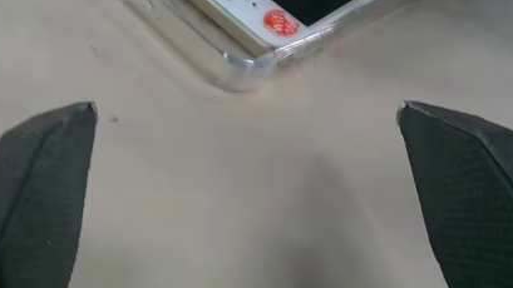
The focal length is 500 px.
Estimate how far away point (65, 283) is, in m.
0.082
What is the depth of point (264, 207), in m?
0.111
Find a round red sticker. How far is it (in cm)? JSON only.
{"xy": [279, 21], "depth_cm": 14.4}
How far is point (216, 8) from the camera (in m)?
0.144
